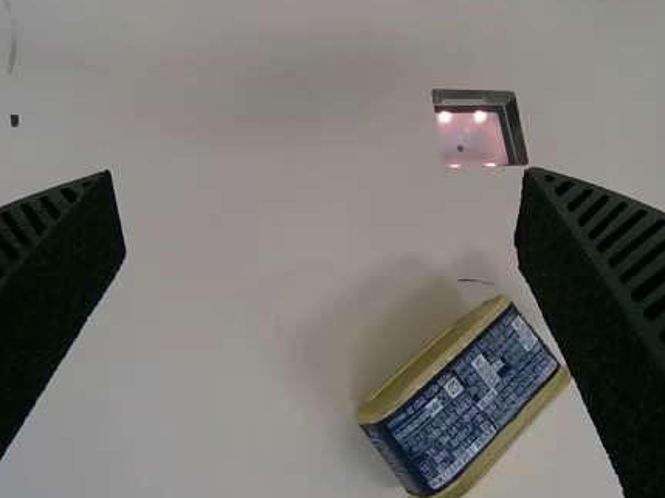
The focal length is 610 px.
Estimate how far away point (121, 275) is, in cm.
29.0
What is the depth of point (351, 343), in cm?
31.9
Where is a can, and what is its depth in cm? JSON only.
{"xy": [459, 402], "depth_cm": 27.3}
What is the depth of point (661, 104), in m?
0.451
